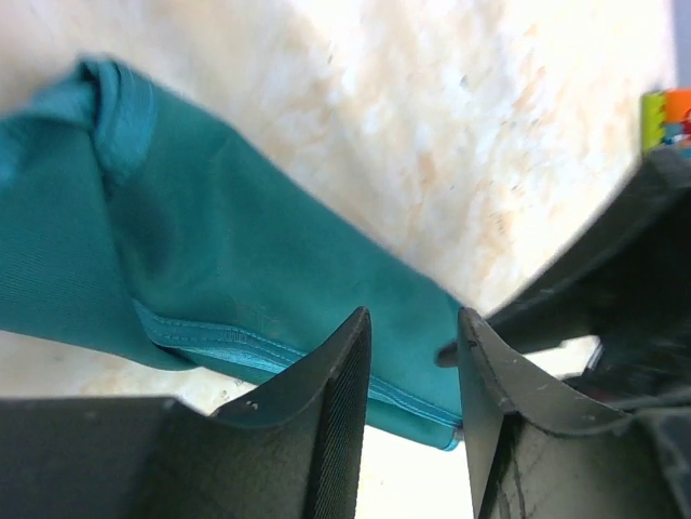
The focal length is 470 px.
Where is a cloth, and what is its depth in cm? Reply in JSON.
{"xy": [145, 249], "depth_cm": 13.8}
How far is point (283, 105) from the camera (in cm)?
18.4
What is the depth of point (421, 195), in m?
0.249
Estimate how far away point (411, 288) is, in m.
0.247
